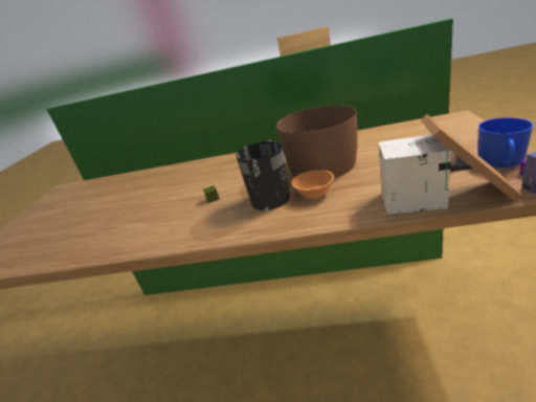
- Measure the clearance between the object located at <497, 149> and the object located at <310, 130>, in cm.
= 26
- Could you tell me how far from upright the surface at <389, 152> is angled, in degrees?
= 89
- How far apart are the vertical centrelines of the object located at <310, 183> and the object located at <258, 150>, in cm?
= 11
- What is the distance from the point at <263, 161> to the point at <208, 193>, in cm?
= 21
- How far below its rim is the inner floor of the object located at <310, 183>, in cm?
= 3
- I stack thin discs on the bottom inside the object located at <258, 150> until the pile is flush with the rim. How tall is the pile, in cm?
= 12
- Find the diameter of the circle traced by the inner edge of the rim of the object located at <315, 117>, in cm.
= 20
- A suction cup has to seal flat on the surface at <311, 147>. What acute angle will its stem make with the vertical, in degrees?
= 88
